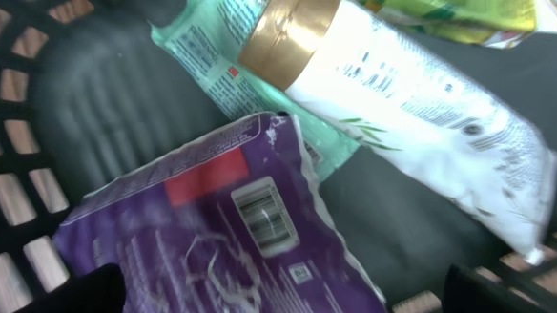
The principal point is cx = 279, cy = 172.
Prompt: In centimetres, how far is the purple packet from the fingertips along x, y and z, given camera axes x right, y down, z forward? Positive values mean it lies in that axis's positive direction from the fingertips.
Response: [-2.8, -1.1, 3.8]

Prompt: what's the x/y/z offset of the barcode label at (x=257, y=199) from the fingertips in centimetres? camera axes: x right, y down, z forward
Response: [-0.8, -2.2, 3.7]

Prompt: Identify the pale green plastic wipes pack and give its position relative to the camera as x, y, z in centimetres, using the axes x right, y down, z forward.
Response: [-4.2, -7.6, 17.3]

